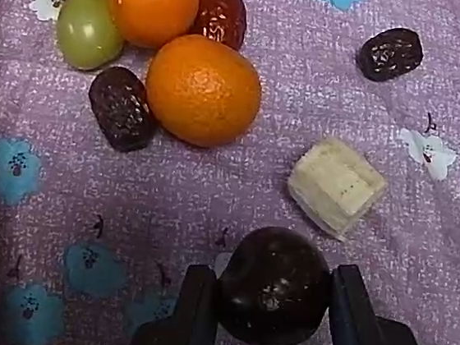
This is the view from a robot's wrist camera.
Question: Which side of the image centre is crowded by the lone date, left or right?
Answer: right

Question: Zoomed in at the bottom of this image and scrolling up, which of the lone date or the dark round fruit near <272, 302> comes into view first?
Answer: the dark round fruit

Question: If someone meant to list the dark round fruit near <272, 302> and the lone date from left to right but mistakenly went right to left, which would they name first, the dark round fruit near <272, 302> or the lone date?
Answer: the lone date

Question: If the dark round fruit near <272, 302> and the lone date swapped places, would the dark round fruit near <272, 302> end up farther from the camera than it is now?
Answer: yes

